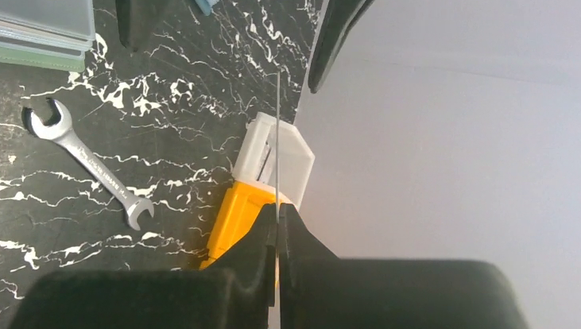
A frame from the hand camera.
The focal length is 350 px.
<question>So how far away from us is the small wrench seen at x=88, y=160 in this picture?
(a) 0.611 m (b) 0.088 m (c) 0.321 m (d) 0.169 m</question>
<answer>(c)</answer>
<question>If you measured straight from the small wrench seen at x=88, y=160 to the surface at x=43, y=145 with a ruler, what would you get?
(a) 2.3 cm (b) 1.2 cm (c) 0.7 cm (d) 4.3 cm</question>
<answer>(d)</answer>
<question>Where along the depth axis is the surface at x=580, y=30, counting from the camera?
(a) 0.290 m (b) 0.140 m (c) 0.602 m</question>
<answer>(c)</answer>
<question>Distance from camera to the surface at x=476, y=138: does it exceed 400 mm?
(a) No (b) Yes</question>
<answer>(b)</answer>
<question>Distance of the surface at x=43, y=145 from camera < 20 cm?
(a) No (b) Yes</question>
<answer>(a)</answer>
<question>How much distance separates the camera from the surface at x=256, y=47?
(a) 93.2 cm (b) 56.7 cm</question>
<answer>(b)</answer>
